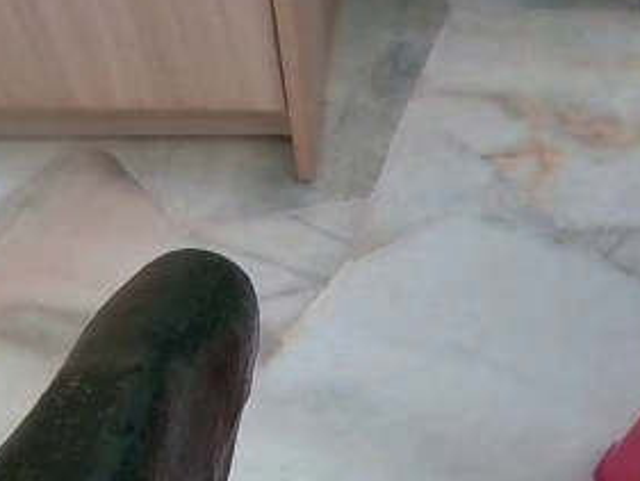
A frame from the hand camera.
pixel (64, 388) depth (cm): 7.5
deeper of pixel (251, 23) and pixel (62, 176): pixel (62, 176)
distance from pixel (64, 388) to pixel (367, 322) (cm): 72.2
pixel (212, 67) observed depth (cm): 78.7
